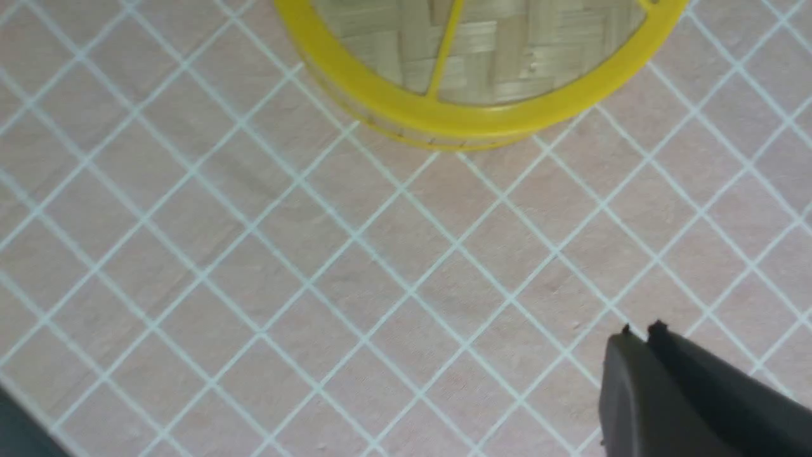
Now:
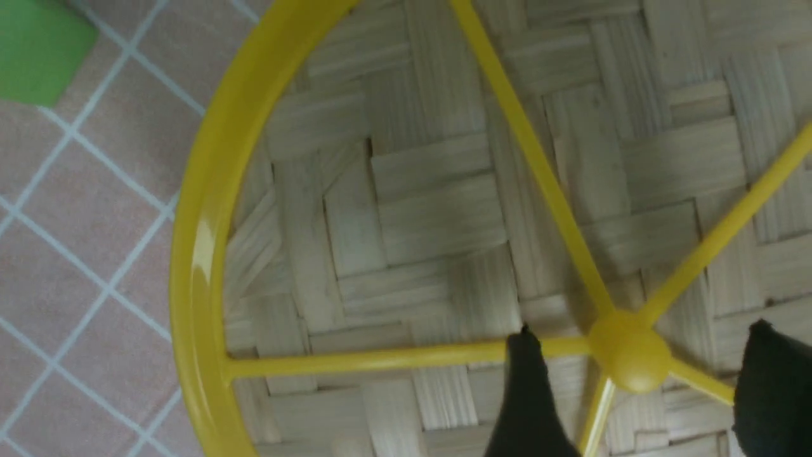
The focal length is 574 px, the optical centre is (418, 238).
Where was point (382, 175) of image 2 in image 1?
out of view
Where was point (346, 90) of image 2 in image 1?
out of view
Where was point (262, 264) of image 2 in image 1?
out of view
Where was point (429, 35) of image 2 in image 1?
out of view
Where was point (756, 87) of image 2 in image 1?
out of view
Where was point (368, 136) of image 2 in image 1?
out of view
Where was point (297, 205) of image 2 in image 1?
out of view
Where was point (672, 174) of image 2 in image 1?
out of view
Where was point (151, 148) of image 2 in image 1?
out of view
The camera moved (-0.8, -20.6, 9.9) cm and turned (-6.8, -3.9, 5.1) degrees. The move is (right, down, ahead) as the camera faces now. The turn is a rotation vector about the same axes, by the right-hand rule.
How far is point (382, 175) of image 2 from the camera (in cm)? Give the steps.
Match in image 1: out of view, so can't triangulate
Estimated depth ≈ 20.8 cm
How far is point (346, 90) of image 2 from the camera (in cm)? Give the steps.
Match in image 1: out of view, so can't triangulate
Estimated depth ≈ 20.3 cm
